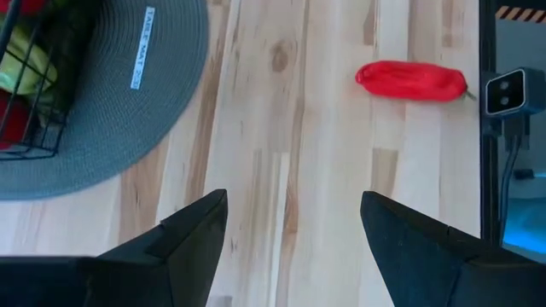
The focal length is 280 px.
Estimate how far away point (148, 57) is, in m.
0.305
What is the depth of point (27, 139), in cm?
26.7
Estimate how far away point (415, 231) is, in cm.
7.4
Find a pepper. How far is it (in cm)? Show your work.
Location: (412, 81)
Edge pixels: (355, 78), (465, 84)
Size in pixels = √((465 − 355)² + (84 − 78)²) = 110 px
Actual size ≈ 12.2 cm
Depth = focal length × actual size / size in pixels = 280 × 12.2 / 110 = 31.1 cm
